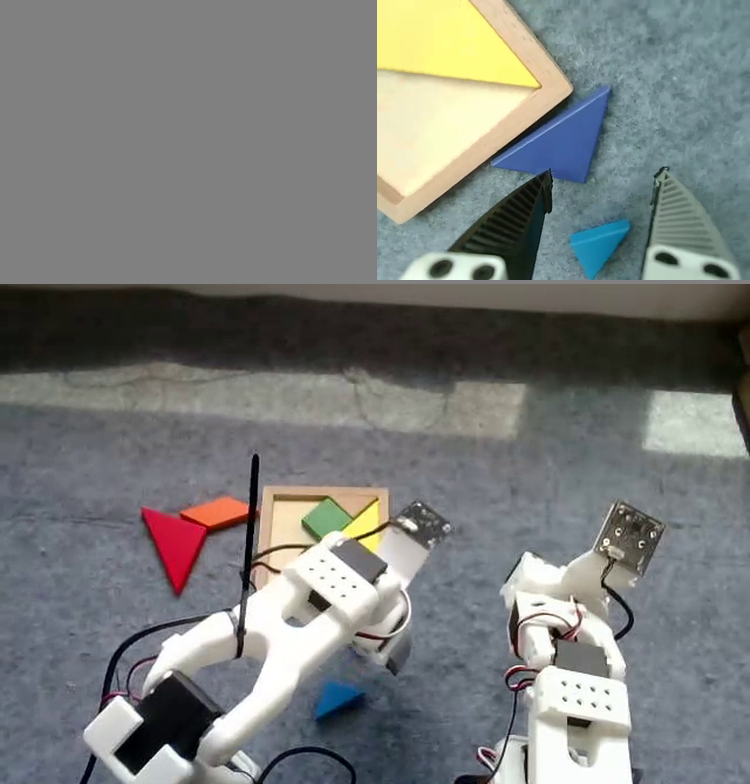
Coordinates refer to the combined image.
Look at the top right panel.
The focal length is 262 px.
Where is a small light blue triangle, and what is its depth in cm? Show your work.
Location: (598, 245)
Endpoints: (583, 230), (612, 252)
Apparent span = √((612 − 583)² + (252 − 230)²) = 36 px
Actual span ≈ 2.0 cm
Depth = focal length × actual span ÷ apparent span = 262 × 2.0 ÷ 36 = 14.6 cm
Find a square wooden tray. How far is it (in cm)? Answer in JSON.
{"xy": [555, 87], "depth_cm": 10.9}
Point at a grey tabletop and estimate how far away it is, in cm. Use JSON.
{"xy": [680, 70], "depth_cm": 11.2}
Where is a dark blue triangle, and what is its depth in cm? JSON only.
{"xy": [560, 146], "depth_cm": 12.1}
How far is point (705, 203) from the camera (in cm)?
14.0
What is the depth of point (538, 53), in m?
0.103
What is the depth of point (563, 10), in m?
0.104
